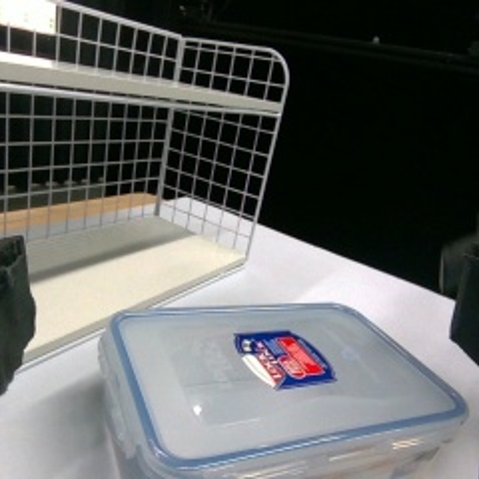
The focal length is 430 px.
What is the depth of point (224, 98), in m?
0.38
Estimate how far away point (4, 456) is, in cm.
23.7
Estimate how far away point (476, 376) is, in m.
0.40
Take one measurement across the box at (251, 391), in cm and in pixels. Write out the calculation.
True size ≈ 20.3 cm
Opposite edges: (106, 391), (456, 391)
Size in the image = 456 - 106 = 350 px
